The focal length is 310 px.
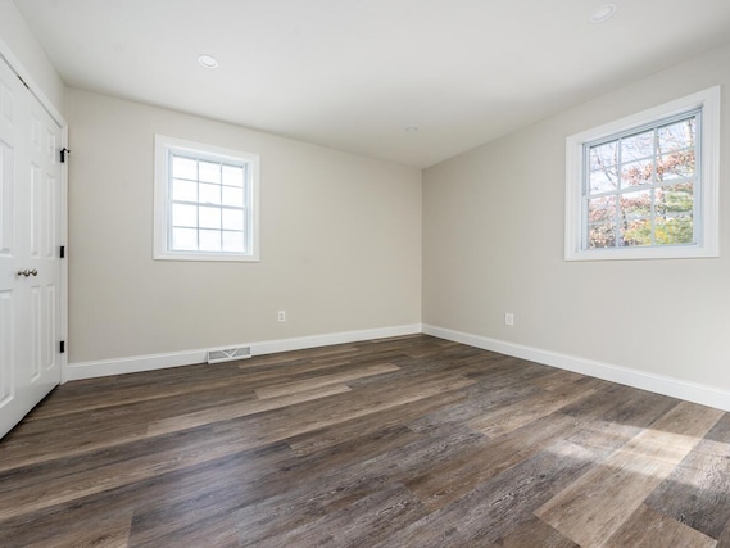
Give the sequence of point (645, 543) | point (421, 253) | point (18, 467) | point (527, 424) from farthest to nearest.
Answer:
point (421, 253) → point (527, 424) → point (18, 467) → point (645, 543)

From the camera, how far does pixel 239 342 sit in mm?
3388

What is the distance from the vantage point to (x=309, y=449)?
5.47ft

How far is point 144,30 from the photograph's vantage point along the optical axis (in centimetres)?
204

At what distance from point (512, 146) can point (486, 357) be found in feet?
7.72

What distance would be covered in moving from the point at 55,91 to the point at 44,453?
103 inches

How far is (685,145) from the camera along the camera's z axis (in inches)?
97.9

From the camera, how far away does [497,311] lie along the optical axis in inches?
147

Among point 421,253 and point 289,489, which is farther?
point 421,253

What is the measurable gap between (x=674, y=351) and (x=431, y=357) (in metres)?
1.93

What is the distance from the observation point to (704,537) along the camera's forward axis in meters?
1.17

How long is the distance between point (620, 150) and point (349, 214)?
2.82 meters

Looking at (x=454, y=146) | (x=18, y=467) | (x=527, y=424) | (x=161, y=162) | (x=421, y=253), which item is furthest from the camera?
(x=421, y=253)

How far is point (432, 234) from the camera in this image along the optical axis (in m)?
4.64

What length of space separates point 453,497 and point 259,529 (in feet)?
2.57

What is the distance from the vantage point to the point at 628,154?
9.23 feet

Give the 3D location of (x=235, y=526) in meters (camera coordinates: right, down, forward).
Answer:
(-0.48, 0.94, 1.15)

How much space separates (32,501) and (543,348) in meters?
3.78

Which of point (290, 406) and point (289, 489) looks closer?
point (289, 489)

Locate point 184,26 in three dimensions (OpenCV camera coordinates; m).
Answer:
(-1.18, -1.61, 2.02)

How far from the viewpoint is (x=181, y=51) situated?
7.35 ft

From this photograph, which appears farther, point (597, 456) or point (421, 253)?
point (421, 253)

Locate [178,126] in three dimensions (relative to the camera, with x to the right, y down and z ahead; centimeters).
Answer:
(-185, -146, 307)
